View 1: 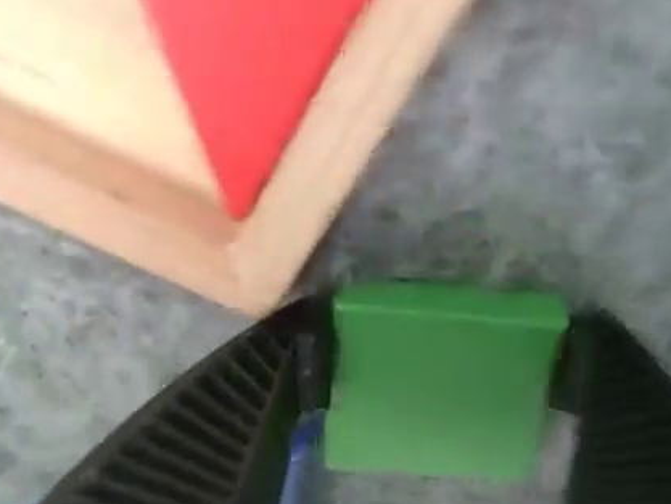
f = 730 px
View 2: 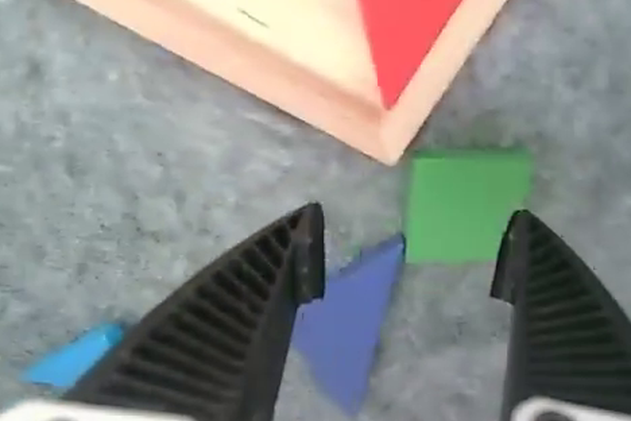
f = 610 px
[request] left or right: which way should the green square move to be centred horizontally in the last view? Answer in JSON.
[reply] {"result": "left"}
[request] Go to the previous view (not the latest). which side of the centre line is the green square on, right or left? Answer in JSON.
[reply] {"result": "right"}
